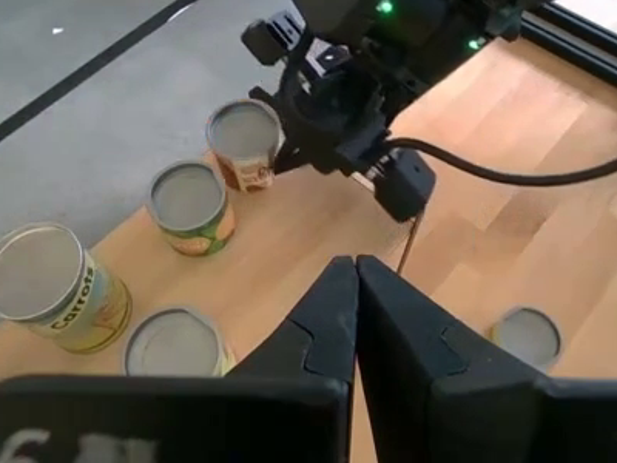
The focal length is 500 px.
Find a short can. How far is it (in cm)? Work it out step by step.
Pixel: (47, 287)
Edges: (36, 333), (80, 244)
Apparent size = √((80 - 36)² + (333 - 244)²) = 99 px
Physical size ≈ 6.4 cm
Distance = focal length × physical size / apparent size = 500 × 6.4 / 99 = 32.3 cm
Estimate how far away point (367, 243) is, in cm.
43.9
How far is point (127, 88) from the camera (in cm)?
187.9
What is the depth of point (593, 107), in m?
0.688
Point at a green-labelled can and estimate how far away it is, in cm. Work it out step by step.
Pixel: (192, 210)
Edges: (170, 165), (213, 252)
Apparent size = √((213 - 170)² + (252 - 165)²) = 97 px
Physical size ≈ 8.2 cm
Distance = focal length × physical size / apparent size = 500 × 8.2 / 97 = 42.3 cm
